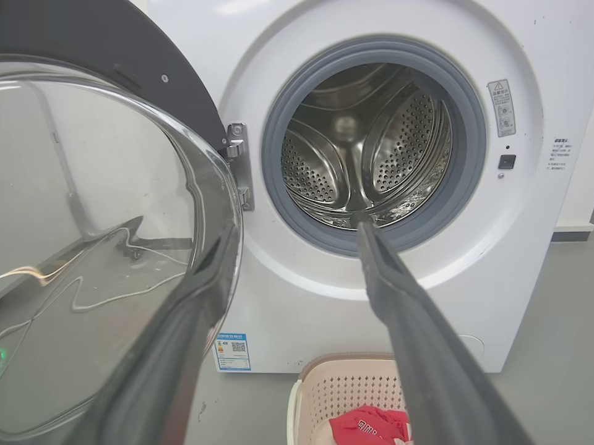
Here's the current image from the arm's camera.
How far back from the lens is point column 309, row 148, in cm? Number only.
83.9
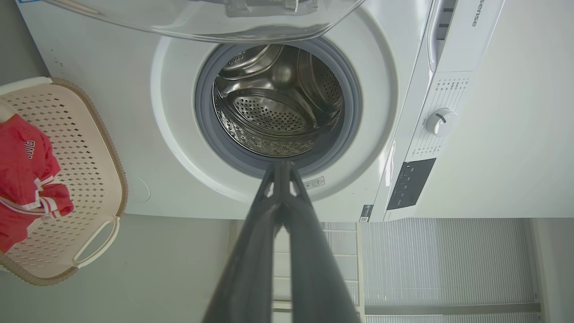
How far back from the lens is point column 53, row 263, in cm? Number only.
35.9
